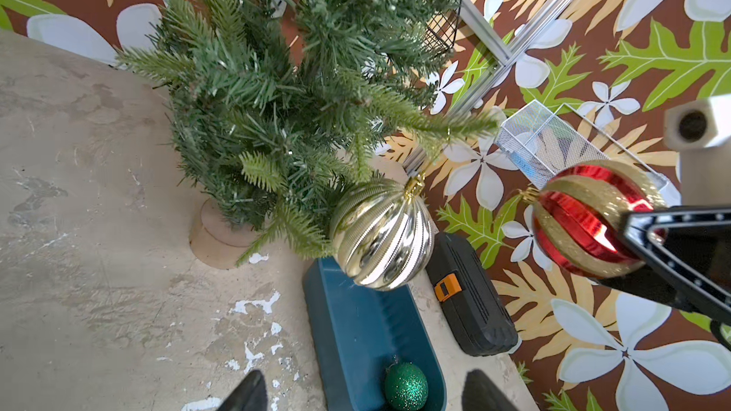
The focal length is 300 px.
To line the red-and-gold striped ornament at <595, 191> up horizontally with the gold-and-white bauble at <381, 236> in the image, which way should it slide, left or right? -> left
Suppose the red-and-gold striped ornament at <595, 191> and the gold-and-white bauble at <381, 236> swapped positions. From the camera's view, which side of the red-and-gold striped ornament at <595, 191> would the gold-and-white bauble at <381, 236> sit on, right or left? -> right
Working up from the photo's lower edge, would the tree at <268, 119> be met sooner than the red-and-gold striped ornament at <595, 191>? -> no
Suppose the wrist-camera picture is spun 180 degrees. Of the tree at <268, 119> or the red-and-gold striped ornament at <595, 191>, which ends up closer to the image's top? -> the red-and-gold striped ornament
